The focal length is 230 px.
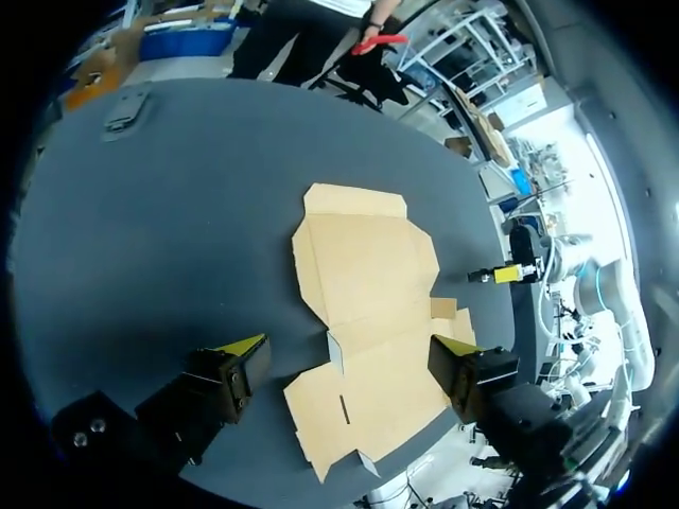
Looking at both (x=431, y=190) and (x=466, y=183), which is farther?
(x=466, y=183)

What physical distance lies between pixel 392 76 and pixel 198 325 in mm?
1810

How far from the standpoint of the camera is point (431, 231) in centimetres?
40.9

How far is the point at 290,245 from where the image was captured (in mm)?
250

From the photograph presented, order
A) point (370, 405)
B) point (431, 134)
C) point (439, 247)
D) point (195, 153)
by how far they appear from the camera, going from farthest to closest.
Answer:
point (431, 134) → point (439, 247) → point (370, 405) → point (195, 153)

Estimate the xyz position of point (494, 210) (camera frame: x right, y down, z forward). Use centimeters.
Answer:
(234.3, -83.4, 298.5)

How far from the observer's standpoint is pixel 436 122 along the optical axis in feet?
8.551

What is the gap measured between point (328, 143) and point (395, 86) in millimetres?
1340

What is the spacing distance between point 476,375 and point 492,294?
58.4cm

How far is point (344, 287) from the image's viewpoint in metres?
0.273

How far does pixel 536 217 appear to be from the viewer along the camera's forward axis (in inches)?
111.94

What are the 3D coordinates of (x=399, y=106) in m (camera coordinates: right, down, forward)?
(0.563, -1.753, 2.026)

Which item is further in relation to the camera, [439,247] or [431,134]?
[431,134]

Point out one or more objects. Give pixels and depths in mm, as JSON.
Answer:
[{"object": "box", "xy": [366, 318], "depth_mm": 281}]

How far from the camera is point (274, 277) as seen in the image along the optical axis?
9.07 inches

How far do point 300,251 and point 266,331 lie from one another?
96 millimetres

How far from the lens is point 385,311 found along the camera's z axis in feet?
0.989

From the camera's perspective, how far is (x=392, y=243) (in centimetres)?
33.8
